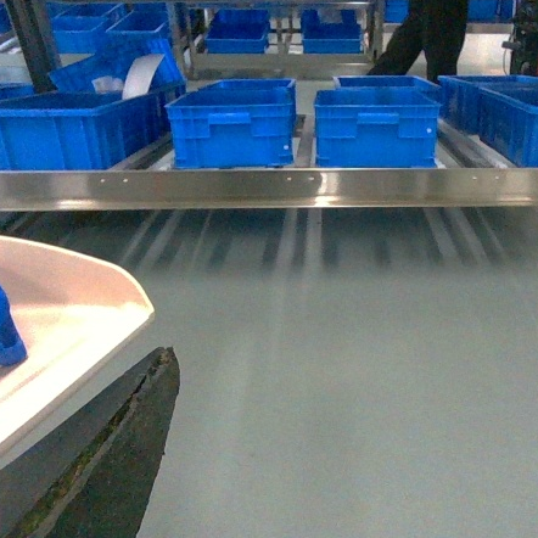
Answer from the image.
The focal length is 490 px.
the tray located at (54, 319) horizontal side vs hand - Left
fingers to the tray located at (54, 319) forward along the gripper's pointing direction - 0.16 metres
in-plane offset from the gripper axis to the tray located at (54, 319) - Left: 0.18 metres, down: 0.11 metres
